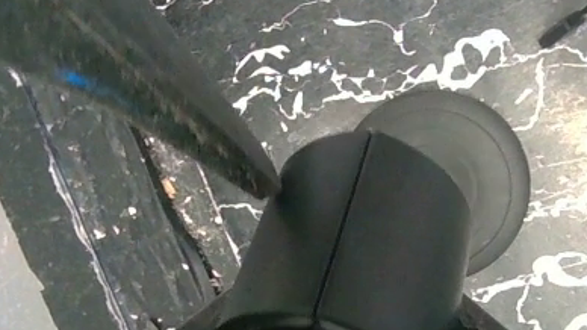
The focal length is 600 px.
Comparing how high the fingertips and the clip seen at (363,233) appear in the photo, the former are lower.
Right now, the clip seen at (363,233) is 50 mm from the gripper tips.
